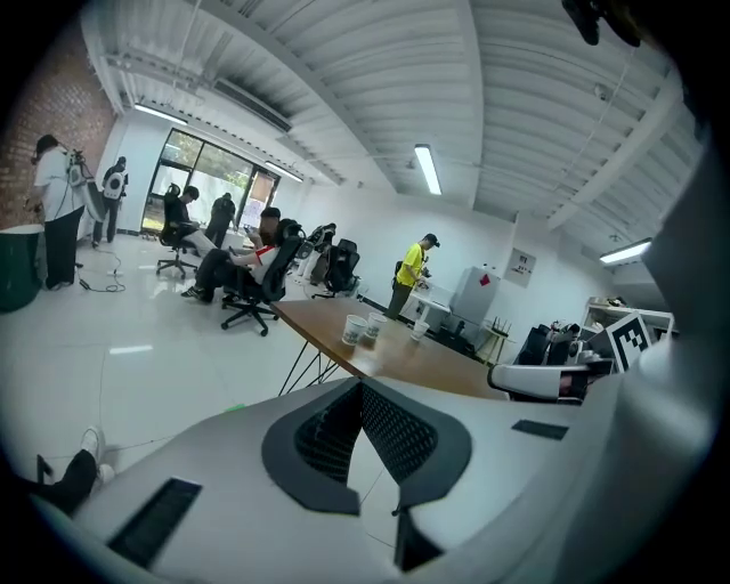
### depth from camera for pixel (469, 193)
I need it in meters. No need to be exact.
The camera is 2.84 m from pixel (469, 193).

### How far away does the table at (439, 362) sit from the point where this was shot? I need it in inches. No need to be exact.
28 in.

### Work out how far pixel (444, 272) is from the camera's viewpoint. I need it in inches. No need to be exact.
The camera is 133 in from pixel (444, 272).

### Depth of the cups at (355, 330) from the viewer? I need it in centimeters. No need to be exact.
Close to 58 cm.

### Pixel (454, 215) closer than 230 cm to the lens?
No.

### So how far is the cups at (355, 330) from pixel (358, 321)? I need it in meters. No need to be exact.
~0.04 m

